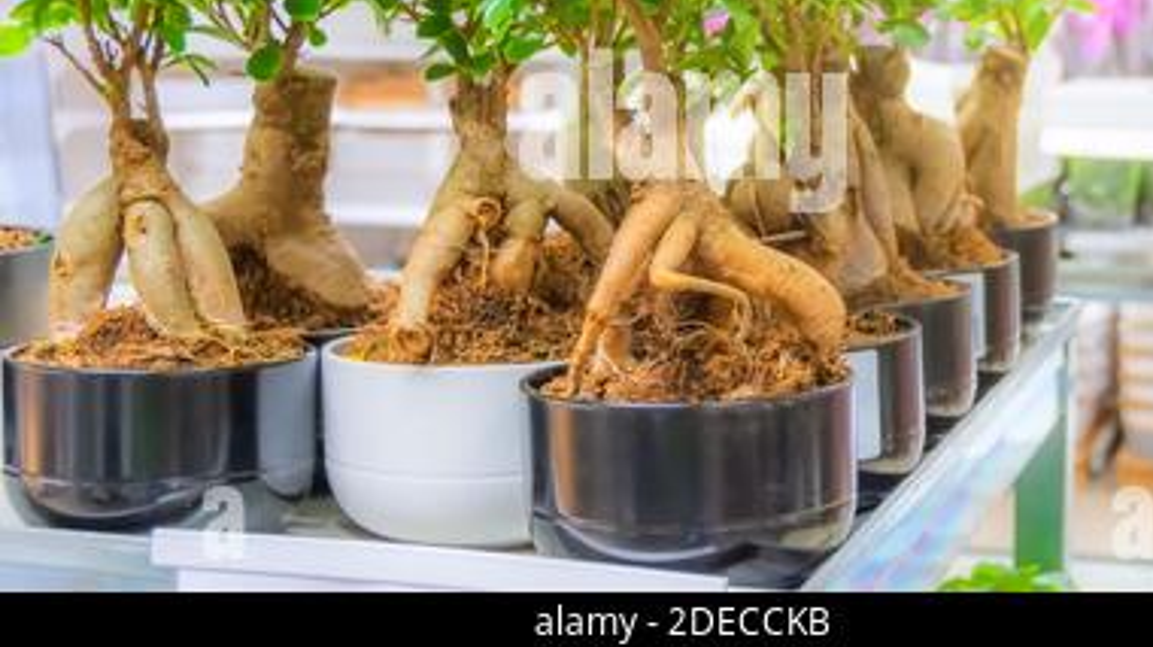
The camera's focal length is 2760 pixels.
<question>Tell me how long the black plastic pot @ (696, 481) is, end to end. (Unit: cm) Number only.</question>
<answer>14.9</answer>
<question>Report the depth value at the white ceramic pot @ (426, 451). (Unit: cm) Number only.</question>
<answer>135.6</answer>
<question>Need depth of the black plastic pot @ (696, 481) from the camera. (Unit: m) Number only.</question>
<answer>1.268</answer>
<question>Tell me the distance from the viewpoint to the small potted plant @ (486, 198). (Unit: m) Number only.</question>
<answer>1.449</answer>
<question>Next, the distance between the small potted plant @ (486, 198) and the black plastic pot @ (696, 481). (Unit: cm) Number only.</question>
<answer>24.7</answer>
